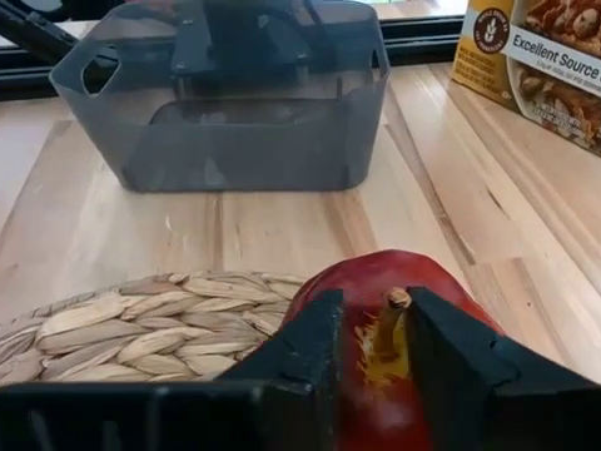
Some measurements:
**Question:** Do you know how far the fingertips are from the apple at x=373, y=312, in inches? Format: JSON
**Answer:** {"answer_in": 0.2}

